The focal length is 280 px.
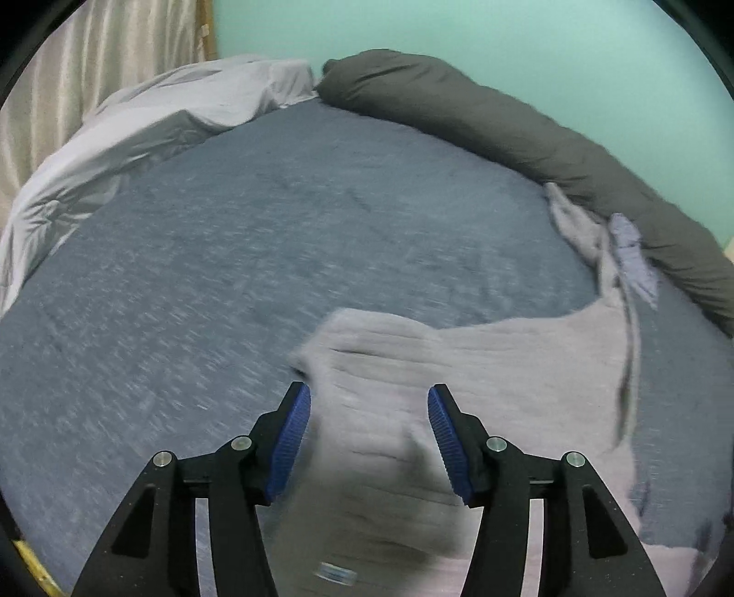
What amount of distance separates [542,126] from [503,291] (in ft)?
1.834

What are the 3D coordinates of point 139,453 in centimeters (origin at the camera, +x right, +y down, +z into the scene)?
(-17.6, 10.7, 14.8)

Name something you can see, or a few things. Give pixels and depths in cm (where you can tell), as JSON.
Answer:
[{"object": "pale grey ribbed knit garment", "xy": [504, 367]}, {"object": "pale rumpled cover", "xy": [138, 128]}, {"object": "blue-grey bed sheet", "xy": [229, 275], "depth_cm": 26.6}, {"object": "dark grey bolster", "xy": [504, 120], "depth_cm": 50.7}]

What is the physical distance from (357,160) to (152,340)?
0.432 m

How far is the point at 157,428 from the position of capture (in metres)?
0.165

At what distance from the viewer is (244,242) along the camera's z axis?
0.298 meters

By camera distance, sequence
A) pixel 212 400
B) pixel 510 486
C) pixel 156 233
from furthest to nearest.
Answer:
pixel 156 233, pixel 212 400, pixel 510 486

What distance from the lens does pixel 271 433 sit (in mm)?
76

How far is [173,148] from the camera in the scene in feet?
1.342

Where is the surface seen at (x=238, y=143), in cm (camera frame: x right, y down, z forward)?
(-26.6, -35.3, 46.7)

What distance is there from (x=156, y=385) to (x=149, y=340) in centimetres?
4.7

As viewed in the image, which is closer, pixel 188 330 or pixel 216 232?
pixel 188 330

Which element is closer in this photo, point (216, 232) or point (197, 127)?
point (216, 232)

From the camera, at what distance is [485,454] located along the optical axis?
0.068m

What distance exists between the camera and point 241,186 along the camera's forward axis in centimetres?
36.9

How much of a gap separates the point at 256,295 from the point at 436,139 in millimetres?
583

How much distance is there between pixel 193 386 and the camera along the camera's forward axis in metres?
0.193

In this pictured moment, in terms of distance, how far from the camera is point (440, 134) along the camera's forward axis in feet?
1.888
